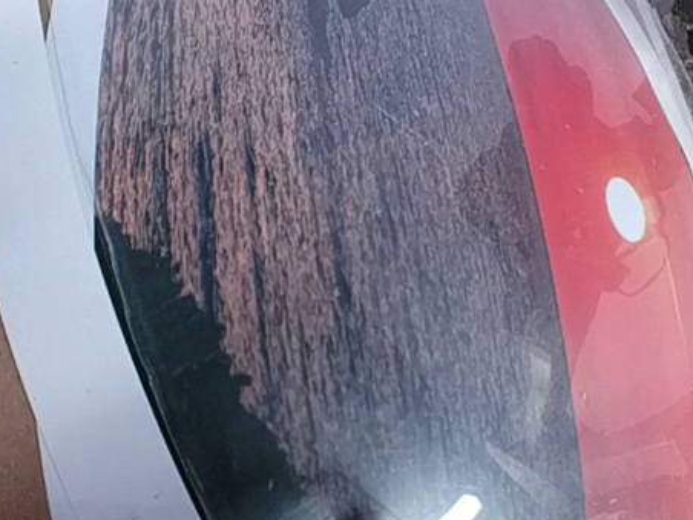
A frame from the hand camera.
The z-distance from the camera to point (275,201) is 13 centimetres.
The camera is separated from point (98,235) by 11 centimetres.
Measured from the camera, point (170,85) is 13 centimetres away.
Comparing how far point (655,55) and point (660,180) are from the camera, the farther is point (655,55).
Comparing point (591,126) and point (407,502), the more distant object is point (591,126).
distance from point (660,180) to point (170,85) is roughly 20 centimetres
